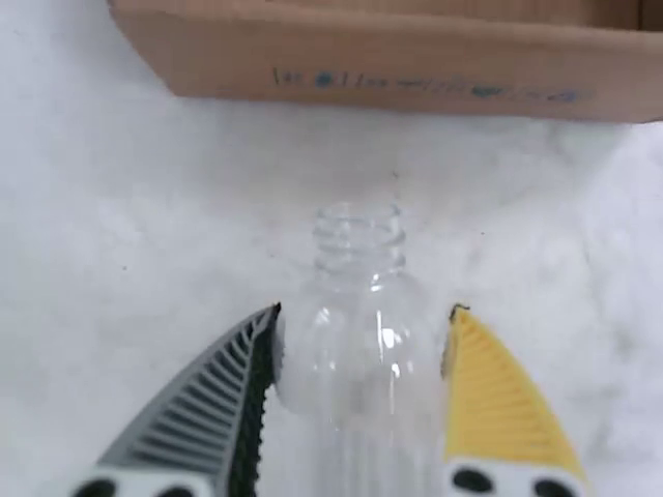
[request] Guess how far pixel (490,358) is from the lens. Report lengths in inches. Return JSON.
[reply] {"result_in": 4.3}
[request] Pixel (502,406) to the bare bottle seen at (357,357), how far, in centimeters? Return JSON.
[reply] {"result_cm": 3.8}
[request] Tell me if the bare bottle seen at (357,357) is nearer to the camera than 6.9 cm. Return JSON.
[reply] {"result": false}
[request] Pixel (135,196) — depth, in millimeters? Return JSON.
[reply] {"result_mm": 158}
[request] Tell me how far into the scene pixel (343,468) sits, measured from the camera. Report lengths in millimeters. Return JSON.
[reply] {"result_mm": 140}
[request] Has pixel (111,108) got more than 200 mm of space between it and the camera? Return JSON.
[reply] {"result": false}
